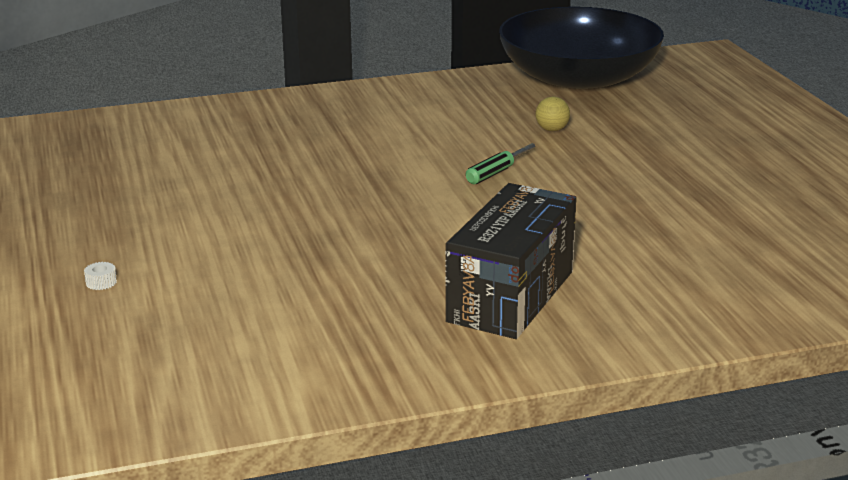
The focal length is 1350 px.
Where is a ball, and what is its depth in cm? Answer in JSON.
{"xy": [552, 113], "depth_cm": 146.1}
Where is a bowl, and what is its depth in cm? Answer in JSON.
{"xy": [580, 41], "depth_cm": 169.4}
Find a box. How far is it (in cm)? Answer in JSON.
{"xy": [510, 259], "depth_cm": 106.5}
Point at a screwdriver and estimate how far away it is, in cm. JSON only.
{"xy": [494, 165], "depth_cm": 137.1}
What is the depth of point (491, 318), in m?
1.10
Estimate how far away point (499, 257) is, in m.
1.07
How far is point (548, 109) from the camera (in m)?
1.46
